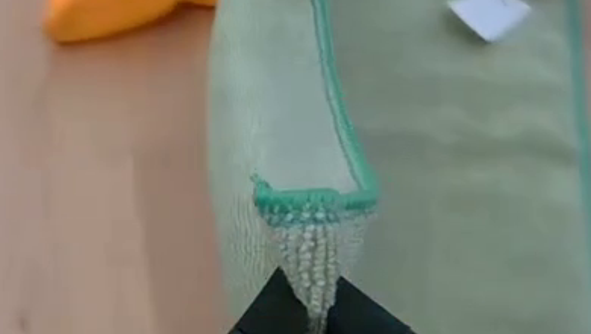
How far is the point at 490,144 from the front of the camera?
0.909 feet

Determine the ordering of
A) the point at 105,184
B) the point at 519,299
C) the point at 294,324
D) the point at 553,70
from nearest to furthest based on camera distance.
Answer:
the point at 294,324 → the point at 519,299 → the point at 105,184 → the point at 553,70

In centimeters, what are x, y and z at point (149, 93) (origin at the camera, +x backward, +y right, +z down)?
(-29.6, -8.9, -4.4)

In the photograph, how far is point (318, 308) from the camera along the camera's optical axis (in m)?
0.08

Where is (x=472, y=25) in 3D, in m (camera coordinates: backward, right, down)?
(-0.321, 0.110, -0.088)

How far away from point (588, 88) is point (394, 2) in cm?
12.7

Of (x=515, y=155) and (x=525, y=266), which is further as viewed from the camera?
(x=515, y=155)

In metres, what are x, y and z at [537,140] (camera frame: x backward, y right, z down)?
(-0.279, 0.132, -0.014)

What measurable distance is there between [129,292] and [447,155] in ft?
0.60

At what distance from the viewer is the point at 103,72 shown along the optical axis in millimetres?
305

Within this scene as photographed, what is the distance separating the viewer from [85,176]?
0.876 feet

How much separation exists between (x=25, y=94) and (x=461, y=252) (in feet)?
0.88

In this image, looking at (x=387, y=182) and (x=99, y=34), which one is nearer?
(x=387, y=182)

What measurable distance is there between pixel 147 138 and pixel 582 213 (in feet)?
0.77

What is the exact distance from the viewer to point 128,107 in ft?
0.95

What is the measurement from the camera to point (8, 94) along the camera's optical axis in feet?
0.97

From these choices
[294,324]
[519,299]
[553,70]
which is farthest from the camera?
[553,70]

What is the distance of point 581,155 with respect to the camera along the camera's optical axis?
0.27 metres

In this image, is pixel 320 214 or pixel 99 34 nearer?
pixel 320 214

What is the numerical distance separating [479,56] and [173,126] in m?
0.19

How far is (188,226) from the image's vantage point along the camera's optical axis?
9.92 inches

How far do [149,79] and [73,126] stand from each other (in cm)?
5.3

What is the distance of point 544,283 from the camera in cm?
23.8
